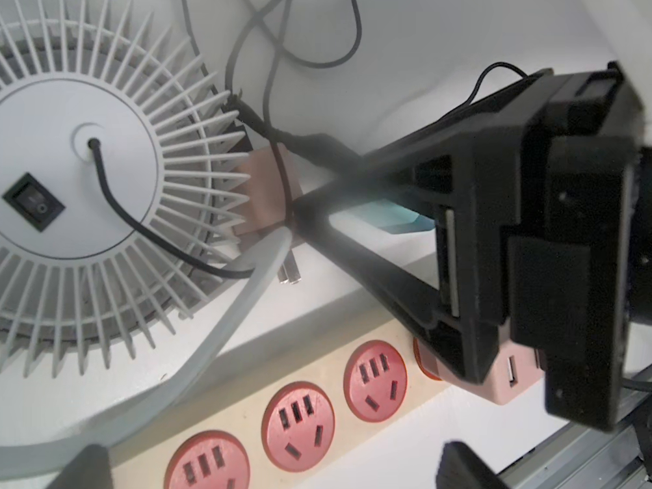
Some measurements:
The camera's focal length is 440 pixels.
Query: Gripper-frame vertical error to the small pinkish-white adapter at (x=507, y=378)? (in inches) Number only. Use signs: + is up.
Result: -2.2
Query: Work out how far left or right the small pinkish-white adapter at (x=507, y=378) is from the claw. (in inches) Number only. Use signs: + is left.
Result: -4.0
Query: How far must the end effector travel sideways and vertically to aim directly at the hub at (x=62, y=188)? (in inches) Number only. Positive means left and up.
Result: 2.7, 1.2
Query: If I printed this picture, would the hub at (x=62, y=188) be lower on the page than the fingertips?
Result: no
